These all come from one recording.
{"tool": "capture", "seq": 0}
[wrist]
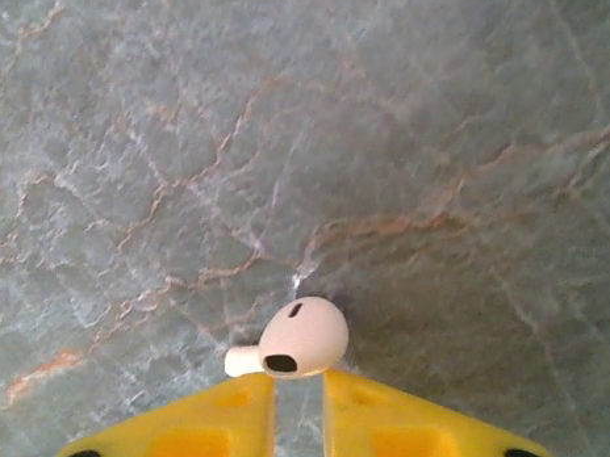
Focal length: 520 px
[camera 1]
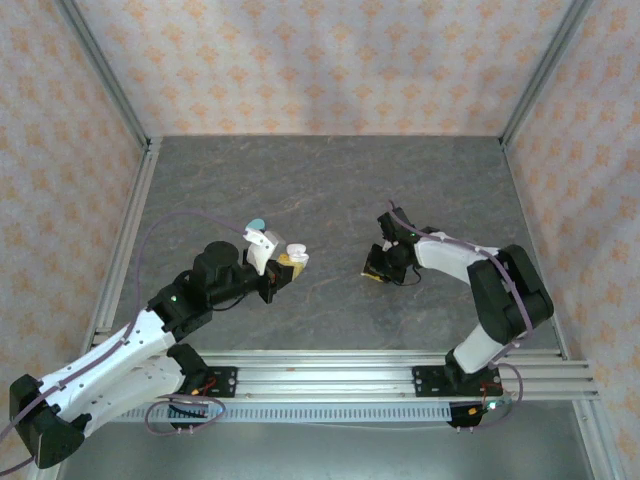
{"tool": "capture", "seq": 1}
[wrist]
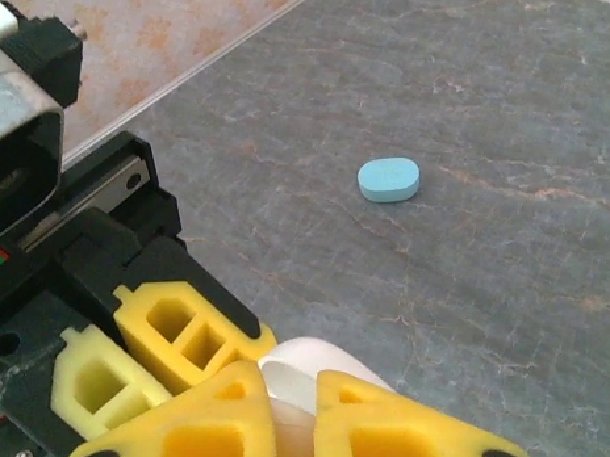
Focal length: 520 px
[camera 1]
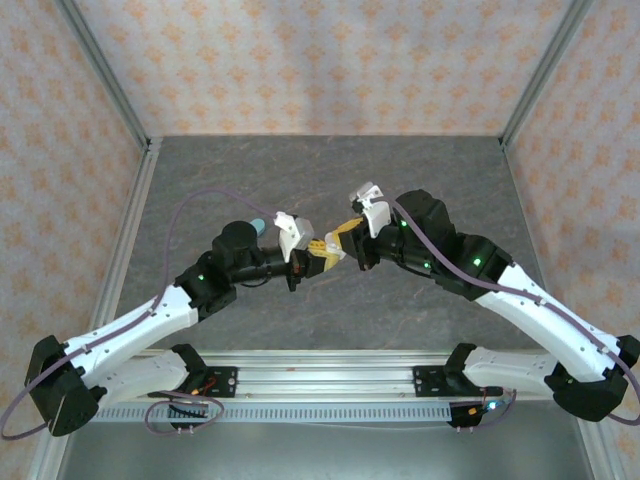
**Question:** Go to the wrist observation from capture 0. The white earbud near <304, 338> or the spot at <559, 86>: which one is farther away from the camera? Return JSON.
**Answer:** {"estimate": "white earbud near <304, 338>"}

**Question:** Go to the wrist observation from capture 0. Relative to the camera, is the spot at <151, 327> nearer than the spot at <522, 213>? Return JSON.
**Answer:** {"estimate": false}

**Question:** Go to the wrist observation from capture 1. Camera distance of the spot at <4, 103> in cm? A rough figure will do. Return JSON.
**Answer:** {"estimate_cm": 8}

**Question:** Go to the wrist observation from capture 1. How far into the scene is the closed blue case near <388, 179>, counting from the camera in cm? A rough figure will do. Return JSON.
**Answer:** {"estimate_cm": 50}

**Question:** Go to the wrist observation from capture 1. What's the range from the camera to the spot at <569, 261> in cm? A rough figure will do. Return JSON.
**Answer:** {"estimate_cm": 44}

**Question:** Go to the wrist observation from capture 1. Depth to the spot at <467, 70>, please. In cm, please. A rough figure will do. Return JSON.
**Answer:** {"estimate_cm": 59}

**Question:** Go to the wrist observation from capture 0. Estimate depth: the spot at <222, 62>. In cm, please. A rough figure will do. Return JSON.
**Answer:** {"estimate_cm": 8}

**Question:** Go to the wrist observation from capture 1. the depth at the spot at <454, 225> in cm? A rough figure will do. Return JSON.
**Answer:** {"estimate_cm": 48}

